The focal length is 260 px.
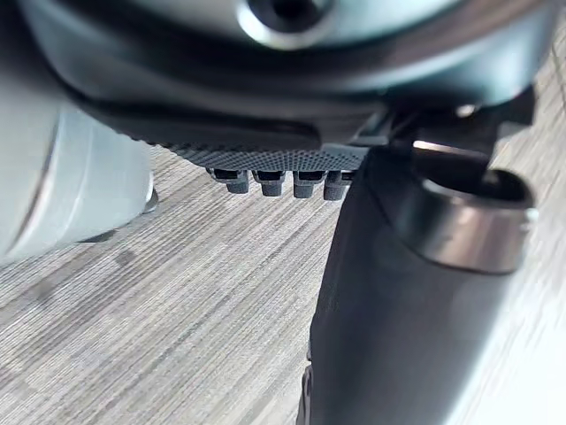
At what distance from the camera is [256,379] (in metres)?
0.673

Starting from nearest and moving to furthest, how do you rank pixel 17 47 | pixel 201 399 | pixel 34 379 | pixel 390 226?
pixel 390 226
pixel 17 47
pixel 34 379
pixel 201 399

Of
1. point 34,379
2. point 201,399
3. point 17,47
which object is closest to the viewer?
point 17,47

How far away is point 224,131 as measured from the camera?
59mm

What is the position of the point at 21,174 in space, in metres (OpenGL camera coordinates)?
(-0.107, 0.020, -0.101)

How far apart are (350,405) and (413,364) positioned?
21mm

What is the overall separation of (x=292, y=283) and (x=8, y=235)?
632 millimetres

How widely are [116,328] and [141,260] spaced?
140 millimetres

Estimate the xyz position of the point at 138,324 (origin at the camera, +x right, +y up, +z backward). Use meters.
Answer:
(-0.319, -0.200, -0.538)

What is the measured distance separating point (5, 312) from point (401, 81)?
0.669m

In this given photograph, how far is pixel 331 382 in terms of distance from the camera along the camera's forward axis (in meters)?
0.067

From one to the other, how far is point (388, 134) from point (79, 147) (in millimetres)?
138

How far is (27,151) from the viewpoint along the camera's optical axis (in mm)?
100

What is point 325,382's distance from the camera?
6.9 centimetres

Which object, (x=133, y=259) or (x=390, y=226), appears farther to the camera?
(x=133, y=259)

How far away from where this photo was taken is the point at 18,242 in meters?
0.112

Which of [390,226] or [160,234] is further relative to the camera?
[160,234]

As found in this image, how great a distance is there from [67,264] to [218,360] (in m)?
0.371

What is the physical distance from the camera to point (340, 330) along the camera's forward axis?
64 mm

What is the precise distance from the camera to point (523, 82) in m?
0.048

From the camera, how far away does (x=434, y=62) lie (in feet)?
0.137

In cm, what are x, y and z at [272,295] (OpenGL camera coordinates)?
(-5.6, -17.8, -68.2)
